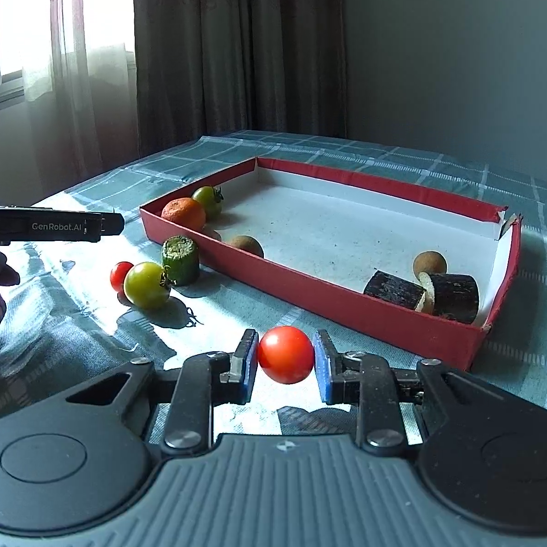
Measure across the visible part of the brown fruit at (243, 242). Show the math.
True size ≈ 2.6 cm
Opposite edges: (231, 238), (262, 249)
Apparent size = √((262 − 231)² + (249 − 238)²) = 33 px
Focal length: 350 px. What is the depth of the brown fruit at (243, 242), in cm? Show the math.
Distance = focal length × true size / apparent size = 350 × 2.6 / 33 = 27.6 cm
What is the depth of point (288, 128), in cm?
122.5
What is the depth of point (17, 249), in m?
0.325
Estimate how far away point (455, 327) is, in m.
0.164
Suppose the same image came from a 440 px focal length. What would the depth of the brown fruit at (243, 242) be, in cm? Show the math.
Distance = focal length × true size / apparent size = 440 × 2.6 / 33 = 34.7 cm
